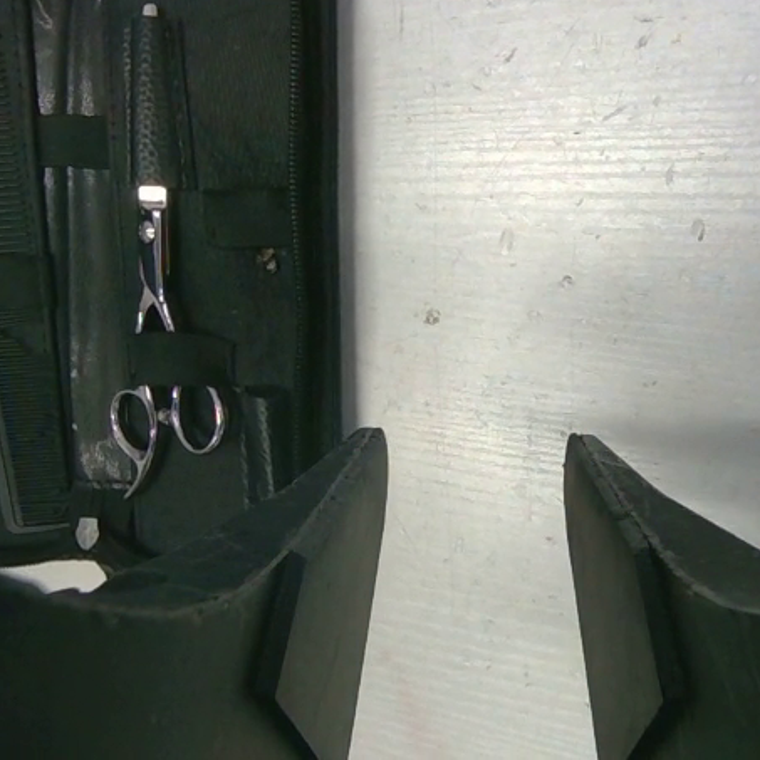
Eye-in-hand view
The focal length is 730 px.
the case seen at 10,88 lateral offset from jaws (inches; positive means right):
-6
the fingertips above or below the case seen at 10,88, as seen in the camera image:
below
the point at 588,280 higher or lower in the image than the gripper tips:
higher
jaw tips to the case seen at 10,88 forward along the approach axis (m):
0.15
